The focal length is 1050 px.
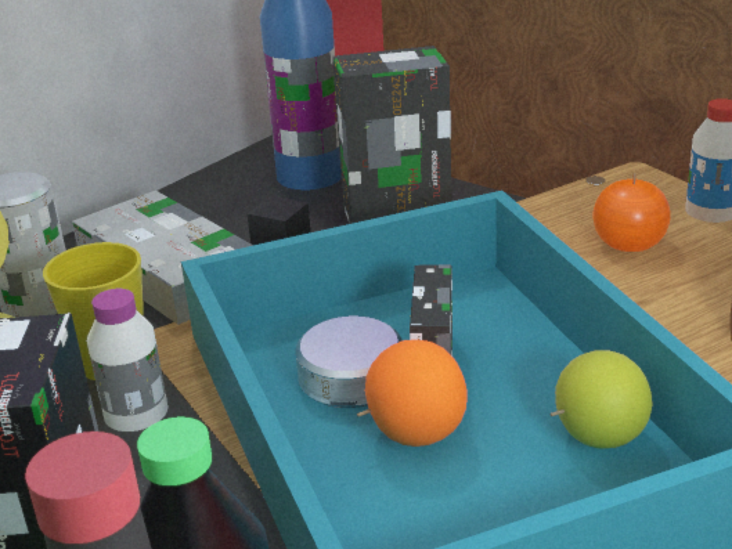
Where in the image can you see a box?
(393,130)

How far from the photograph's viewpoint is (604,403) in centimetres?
71.3

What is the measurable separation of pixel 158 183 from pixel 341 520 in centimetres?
58.7

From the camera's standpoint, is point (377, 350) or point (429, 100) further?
point (429, 100)

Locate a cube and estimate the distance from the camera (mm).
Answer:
(278,220), 1010 mm

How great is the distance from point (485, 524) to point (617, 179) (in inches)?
22.09

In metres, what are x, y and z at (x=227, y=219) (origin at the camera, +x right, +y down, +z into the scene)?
(-0.146, -0.058, 1.114)

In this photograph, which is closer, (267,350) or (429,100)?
(267,350)

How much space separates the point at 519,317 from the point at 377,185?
0.730 feet

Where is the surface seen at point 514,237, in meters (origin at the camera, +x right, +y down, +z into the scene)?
(0.132, -0.033, 0.934)

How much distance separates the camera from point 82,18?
41.10 inches

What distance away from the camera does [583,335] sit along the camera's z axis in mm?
851

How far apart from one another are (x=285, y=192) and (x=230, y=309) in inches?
11.22

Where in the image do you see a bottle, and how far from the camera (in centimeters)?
(717,163), 101.5 centimeters

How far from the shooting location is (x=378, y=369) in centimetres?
74.2

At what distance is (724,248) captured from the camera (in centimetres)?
100.0

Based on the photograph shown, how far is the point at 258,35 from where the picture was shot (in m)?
1.241

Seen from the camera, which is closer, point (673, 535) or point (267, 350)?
point (673, 535)

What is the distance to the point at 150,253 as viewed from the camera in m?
0.970

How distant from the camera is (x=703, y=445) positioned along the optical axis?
0.719 m
